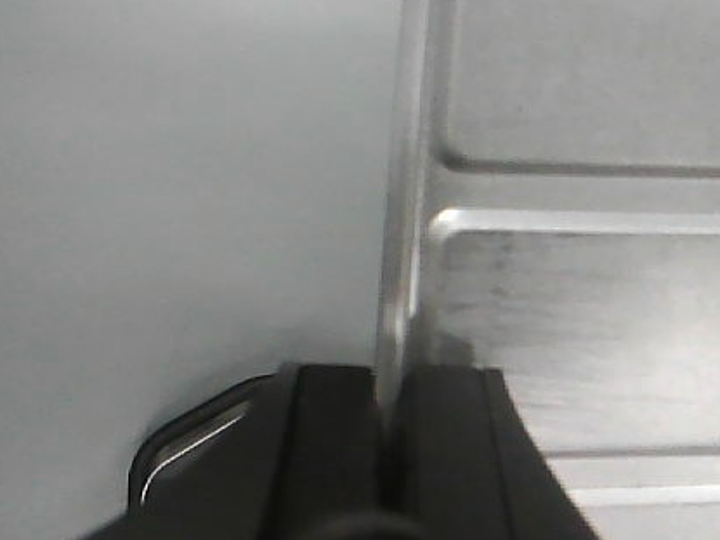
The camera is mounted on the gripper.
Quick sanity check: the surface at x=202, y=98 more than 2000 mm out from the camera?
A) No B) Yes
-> A) No
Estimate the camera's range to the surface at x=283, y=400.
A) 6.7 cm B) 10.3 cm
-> B) 10.3 cm
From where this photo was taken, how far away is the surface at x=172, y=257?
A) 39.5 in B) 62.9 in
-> A) 39.5 in
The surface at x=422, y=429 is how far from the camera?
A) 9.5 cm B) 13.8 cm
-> A) 9.5 cm
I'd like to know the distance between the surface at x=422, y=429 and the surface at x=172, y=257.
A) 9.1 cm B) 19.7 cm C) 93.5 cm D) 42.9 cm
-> C) 93.5 cm
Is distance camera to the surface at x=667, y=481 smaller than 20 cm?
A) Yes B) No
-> A) Yes
